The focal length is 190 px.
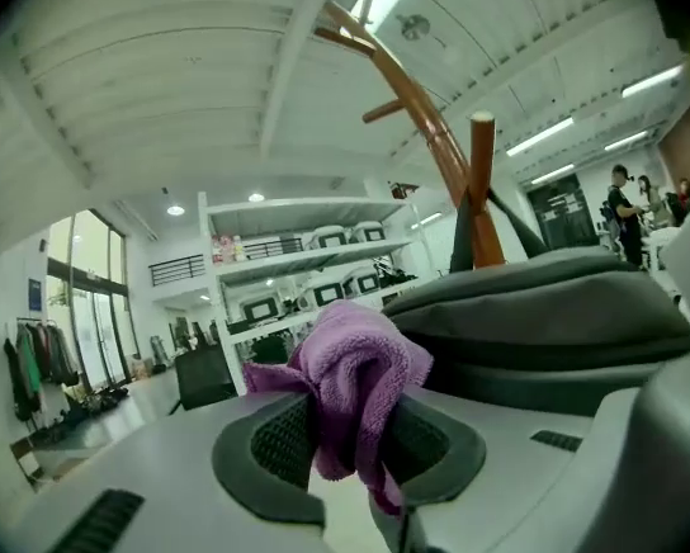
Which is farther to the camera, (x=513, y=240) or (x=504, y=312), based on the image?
(x=513, y=240)

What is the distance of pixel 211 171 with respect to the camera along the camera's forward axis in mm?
1644

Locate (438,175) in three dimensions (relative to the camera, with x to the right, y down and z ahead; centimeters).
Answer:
(186.1, -204.6, 342.4)

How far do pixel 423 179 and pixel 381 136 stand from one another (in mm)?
1327

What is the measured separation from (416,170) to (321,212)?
7.950 feet

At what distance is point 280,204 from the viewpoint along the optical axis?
52.37 inches

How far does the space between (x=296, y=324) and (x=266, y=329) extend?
0.191 m

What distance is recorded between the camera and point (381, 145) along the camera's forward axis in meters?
2.376

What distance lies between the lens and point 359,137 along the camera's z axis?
2.159 m

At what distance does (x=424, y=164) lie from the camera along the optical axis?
3015mm

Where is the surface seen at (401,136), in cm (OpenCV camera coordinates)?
(76.1, -191.2, 225.1)

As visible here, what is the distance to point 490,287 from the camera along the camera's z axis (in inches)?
4.10

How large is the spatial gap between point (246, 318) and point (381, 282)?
1258mm

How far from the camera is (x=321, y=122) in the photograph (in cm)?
177.0

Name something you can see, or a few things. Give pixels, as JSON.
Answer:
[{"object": "cloth", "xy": [351, 373]}, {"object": "person", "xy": [622, 202]}, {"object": "backpack", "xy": [561, 327]}]

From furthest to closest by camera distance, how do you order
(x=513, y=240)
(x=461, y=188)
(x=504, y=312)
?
(x=513, y=240), (x=461, y=188), (x=504, y=312)

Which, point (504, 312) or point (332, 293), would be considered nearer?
point (504, 312)

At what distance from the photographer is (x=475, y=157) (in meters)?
0.120
